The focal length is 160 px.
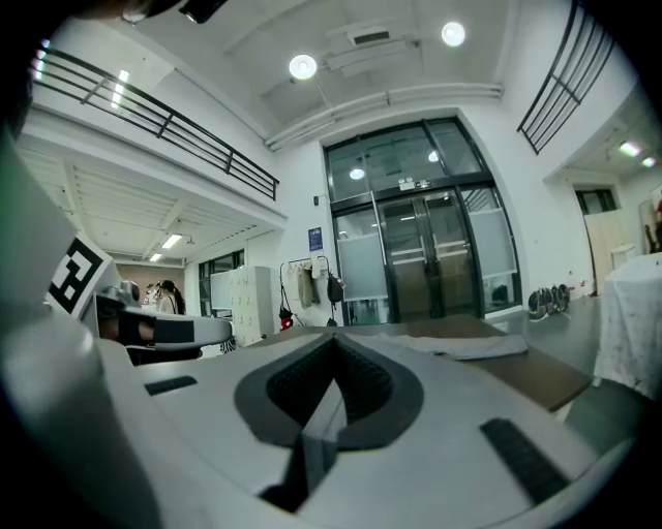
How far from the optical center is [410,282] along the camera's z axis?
8.395 feet

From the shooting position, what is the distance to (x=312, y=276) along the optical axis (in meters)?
2.590

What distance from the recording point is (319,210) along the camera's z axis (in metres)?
3.000

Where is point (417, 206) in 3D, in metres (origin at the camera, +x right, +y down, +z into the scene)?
(1.531, -0.968, 2.583)

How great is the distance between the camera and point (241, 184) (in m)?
2.159

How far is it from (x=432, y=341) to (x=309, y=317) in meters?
2.612

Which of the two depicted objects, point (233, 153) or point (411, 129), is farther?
point (411, 129)

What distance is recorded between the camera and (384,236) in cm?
278.8

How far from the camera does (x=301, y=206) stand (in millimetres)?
3168

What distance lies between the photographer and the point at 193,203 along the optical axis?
1672 mm

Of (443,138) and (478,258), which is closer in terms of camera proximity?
(478,258)

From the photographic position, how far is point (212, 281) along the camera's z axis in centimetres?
473.9

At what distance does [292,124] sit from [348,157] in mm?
1844

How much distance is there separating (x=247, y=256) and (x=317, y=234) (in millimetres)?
2026

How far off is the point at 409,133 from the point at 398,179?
132.1 centimetres

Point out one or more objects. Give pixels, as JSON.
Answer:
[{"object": "sleeve", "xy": [477, 346]}]

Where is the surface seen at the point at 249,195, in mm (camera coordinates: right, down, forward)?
(-1400, -1053, 2315)

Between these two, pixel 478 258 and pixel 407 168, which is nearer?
pixel 478 258
